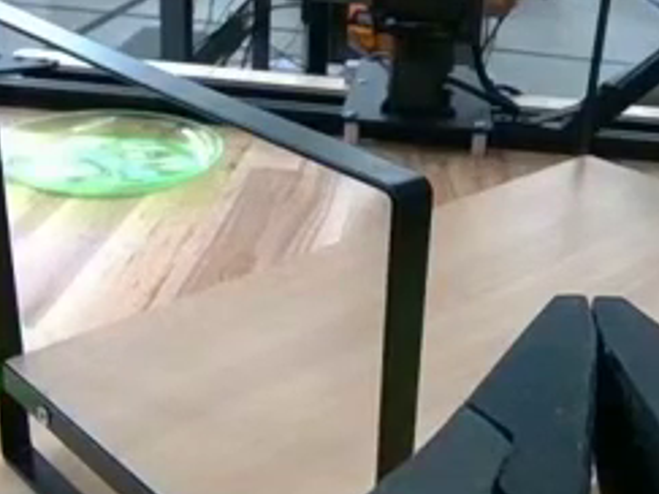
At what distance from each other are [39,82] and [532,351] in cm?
77.7

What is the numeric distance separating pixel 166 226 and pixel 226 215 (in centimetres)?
3.9

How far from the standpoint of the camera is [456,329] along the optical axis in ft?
1.287

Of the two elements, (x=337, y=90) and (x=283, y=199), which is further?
(x=337, y=90)

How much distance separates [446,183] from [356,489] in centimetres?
40.3

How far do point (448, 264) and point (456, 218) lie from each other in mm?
64

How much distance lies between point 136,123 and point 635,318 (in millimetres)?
711

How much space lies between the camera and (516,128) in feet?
2.427

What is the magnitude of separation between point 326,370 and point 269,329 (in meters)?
0.041

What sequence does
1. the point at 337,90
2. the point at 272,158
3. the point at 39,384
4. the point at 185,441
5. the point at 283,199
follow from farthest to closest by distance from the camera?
the point at 337,90 > the point at 272,158 > the point at 283,199 > the point at 39,384 > the point at 185,441

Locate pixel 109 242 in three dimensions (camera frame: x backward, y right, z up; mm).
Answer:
(-572, -128, 4)

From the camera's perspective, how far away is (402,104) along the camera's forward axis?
75.2 cm

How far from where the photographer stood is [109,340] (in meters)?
0.386

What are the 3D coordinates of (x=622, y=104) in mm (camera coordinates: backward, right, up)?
(-734, 256, 125)

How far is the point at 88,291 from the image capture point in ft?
1.691

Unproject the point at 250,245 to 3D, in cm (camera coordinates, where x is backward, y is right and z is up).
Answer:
(-57.4, -4.6, 0.2)

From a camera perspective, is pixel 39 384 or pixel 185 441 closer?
pixel 185 441

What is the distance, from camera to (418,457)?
0.067 m

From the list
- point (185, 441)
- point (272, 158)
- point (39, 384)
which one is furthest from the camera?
point (272, 158)

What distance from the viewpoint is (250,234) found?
1.922 feet

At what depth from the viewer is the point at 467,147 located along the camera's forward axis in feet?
2.435

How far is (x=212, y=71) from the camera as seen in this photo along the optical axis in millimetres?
893

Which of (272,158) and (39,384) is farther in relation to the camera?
(272,158)
